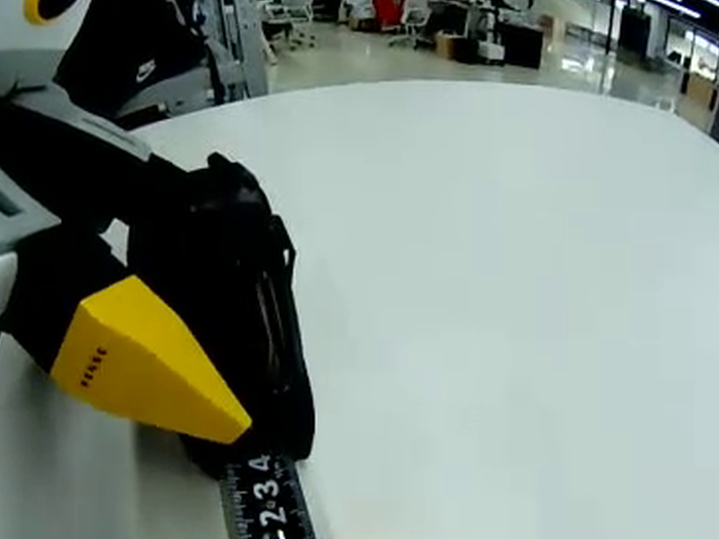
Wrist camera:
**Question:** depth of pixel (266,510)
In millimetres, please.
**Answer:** Its depth is about 106 millimetres.

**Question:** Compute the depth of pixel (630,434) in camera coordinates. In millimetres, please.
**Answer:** It's roughly 148 millimetres from the lens.

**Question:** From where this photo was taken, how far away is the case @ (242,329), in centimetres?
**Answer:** Estimated at 10.7 centimetres.

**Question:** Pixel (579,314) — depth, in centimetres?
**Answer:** Around 20.2 centimetres.

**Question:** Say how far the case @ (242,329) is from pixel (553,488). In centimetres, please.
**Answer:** I'd say 12.6 centimetres.

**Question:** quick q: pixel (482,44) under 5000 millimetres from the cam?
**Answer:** Yes

